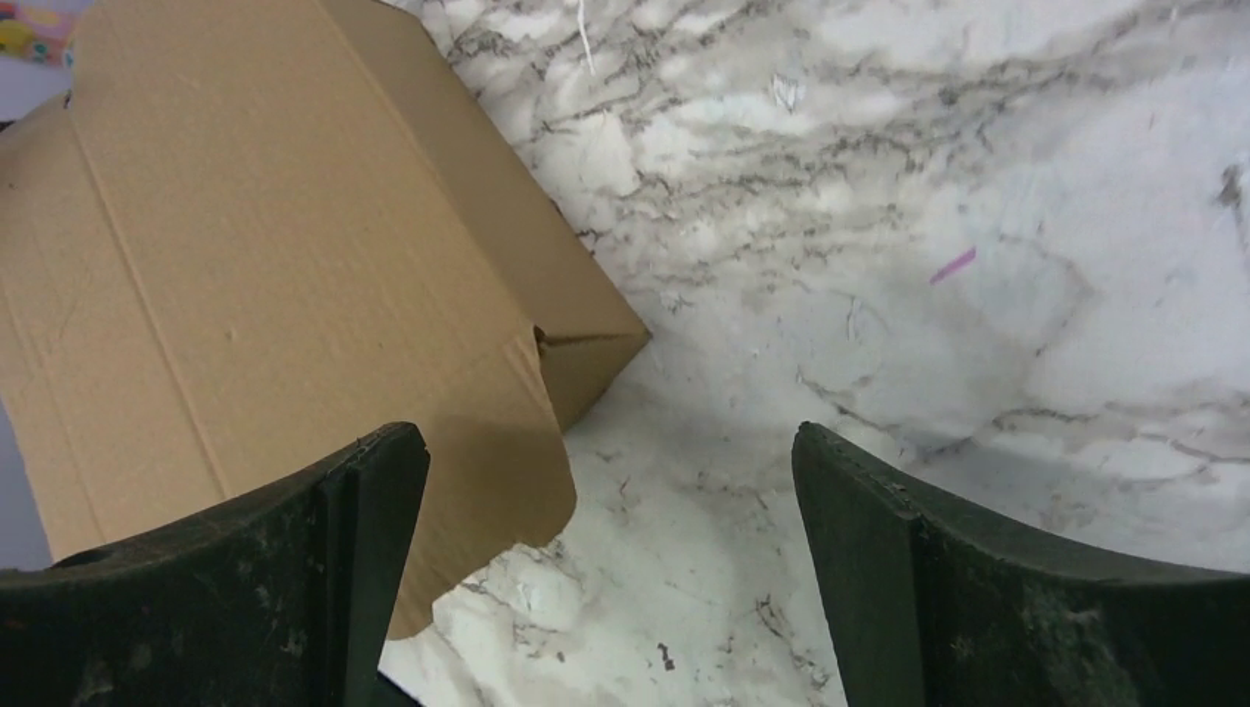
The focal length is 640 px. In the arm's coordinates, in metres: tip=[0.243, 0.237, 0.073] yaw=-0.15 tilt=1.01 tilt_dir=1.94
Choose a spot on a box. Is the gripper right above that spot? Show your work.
Box: at (301, 271)
Going straight down, the gripper lands at: (731, 412)
Error right in the image ≈ -0.093 m
Error up in the image ≈ 0.043 m
Image right, in the arm's axes = (cos(yaw), sin(yaw)) = (cos(-0.15), sin(-0.15)) = (0.989, -0.149)
Image up, in the arm's axes = (-sin(yaw), cos(yaw)) = (0.149, 0.989)
Move = error right · image right + error up · image up = -0.093 · (0.989, -0.149) + 0.043 · (0.149, 0.989) = (-0.086, 0.056) m
Goal = tip + move = (0.243, 0.237) + (-0.086, 0.056) = (0.157, 0.293) m
Length of the move = √((-0.086)² + 0.056²) = 0.103 m
Lined up (within 0.02 m)? 0.103 ≥ 0.02, so no
